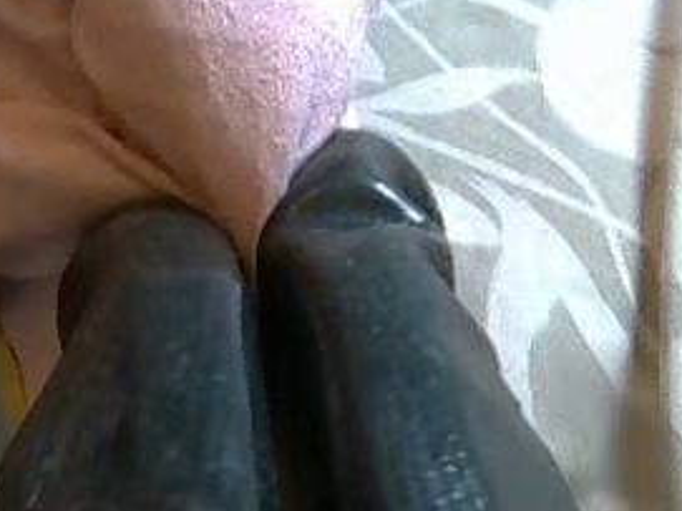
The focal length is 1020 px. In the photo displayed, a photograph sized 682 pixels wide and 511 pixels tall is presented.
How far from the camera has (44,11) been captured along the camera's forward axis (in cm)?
8.6

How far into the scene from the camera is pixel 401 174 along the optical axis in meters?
0.088

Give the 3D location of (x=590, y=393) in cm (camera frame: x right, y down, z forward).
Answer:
(4.8, 2.7, 20.0)

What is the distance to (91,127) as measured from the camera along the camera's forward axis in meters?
0.086

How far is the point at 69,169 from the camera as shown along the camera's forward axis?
8.4 cm

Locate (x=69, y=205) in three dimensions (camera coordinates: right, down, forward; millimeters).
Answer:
(-24, -4, 86)

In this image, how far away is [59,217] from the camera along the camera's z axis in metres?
0.087

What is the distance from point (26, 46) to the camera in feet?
0.288

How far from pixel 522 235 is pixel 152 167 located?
0.451ft

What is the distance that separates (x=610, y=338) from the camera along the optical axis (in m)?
0.205

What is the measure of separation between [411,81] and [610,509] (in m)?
0.098

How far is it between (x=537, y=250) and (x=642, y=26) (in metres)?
0.065

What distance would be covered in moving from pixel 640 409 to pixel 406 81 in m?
0.084

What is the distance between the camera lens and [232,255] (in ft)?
0.250

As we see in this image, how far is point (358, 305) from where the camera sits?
7.2cm

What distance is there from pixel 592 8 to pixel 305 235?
7.12 inches

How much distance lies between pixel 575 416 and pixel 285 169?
5.11 inches

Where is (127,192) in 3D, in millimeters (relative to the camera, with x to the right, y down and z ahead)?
(-18, -5, 84)
